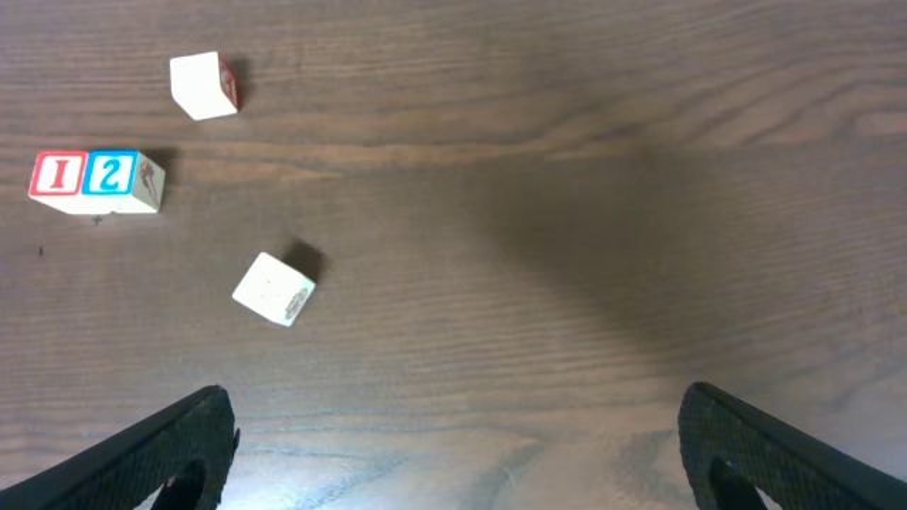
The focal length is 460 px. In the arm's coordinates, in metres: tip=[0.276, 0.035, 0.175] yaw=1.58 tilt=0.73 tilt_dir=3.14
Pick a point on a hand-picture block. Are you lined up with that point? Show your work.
Hand-picture block: at (99, 182)
Going straight down, the gripper lands at: (445, 405)
Offset right in the image ≈ -0.208 m
Offset up in the image ≈ 0.125 m
Image right, in the arm's axes = (cos(yaw), sin(yaw)) = (cos(1.58), sin(1.58)) = (-0.009, 1.000)
Image up, in the arm's axes = (-sin(yaw), cos(yaw)) = (-1.000, -0.009)
Move = offset right · image right + offset up · image up = -0.208 · (-0.009, 1.000) + 0.125 · (-1.000, -0.009) = (-0.123, -0.209) m
New position = tip + move = (0.276, 0.035) + (-0.123, -0.209) = (0.153, -0.174) m
Distance to move = √((-0.123)² + (-0.209)²) = 0.243 m
Lined up (within 0.02 m)? 0.243 ≥ 0.02, so no
